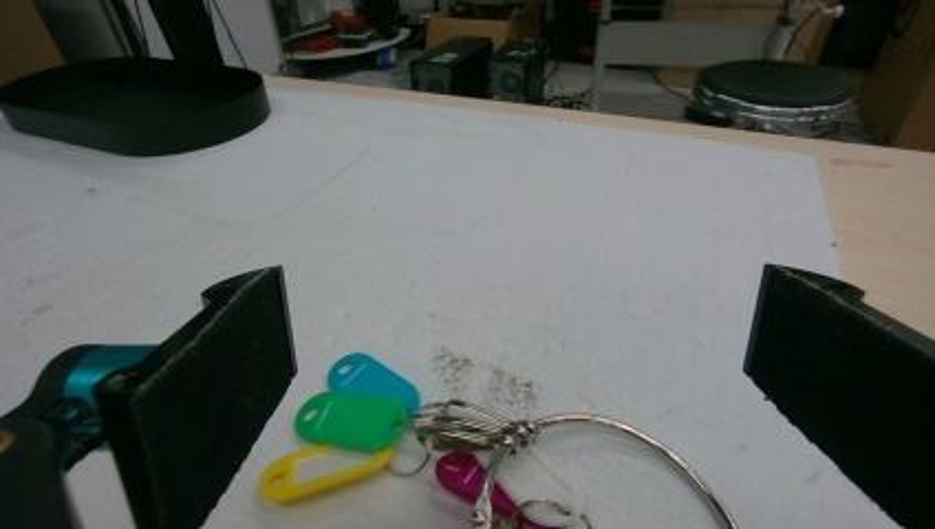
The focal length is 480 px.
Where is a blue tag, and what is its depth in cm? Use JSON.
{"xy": [358, 375], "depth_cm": 20.5}
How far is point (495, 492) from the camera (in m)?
0.156
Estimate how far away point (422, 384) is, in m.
0.205
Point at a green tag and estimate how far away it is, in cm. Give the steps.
Position in the image: (356, 422)
Edge pixels: (347, 446), (355, 396)
Span in the image = sqrt((355 - 347)^2 + (446 - 396)^2) = 51 px
Real span ≈ 2.0 cm
Depth = focal length * real span / span in the image = 480 * 2.0 / 51 = 18.8 cm
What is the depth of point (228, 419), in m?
0.071
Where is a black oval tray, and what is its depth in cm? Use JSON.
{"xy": [135, 106], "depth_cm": 50.7}
